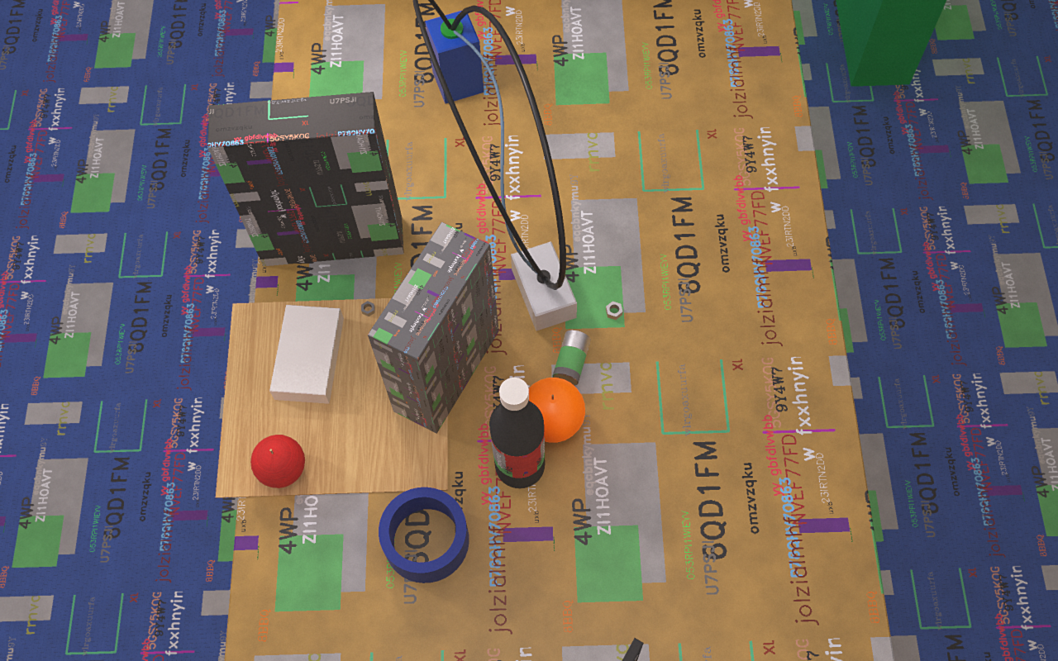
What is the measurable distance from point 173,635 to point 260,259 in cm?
100.0

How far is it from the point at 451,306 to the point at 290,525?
348mm

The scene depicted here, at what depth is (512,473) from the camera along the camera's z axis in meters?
1.353

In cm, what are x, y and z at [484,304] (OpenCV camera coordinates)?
(-5.2, -3.0, 137.2)

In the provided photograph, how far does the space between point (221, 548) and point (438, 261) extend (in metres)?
1.211

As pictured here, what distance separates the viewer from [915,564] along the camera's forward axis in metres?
2.227

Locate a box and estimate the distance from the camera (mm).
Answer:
(308, 177), 1359 mm

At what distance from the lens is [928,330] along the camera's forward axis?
2.436 metres

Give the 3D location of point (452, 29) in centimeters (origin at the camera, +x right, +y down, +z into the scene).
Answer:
(-10.0, -39.5, 154.4)

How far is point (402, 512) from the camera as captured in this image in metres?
1.367

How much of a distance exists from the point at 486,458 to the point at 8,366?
4.772 feet

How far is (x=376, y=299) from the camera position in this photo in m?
1.510

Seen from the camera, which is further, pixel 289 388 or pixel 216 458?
pixel 216 458

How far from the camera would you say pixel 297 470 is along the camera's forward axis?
4.503 ft

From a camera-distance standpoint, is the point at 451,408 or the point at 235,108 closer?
the point at 235,108

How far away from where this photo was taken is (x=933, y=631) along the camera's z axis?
7.128 ft

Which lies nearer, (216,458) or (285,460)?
(285,460)

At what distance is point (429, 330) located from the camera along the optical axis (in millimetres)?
1242
